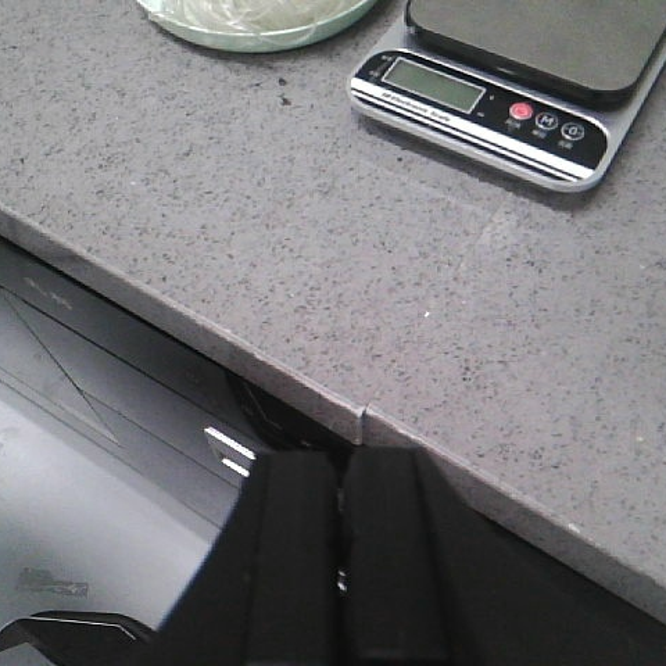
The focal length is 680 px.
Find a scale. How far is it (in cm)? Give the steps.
Pixel: (523, 83)
Edge pixels: (348, 97), (647, 97)
Size in the image = 647 - 348 = 299 px
True size ≈ 16.0 cm
Distance from the camera = focal length * true size / size in the image = 680 * 16.0 / 299 = 36.4 cm
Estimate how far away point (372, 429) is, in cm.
30.9
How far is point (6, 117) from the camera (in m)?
0.405
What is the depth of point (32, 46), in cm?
43.8
